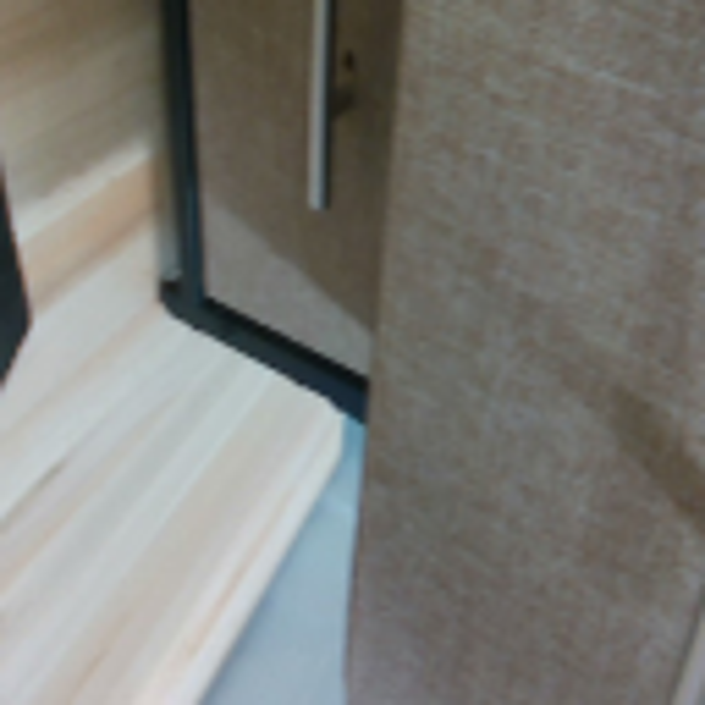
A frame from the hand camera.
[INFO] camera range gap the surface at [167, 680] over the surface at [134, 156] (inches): 6.4
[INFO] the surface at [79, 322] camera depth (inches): 16.4
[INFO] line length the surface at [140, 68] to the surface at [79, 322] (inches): 4.8
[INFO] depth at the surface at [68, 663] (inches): 18.5
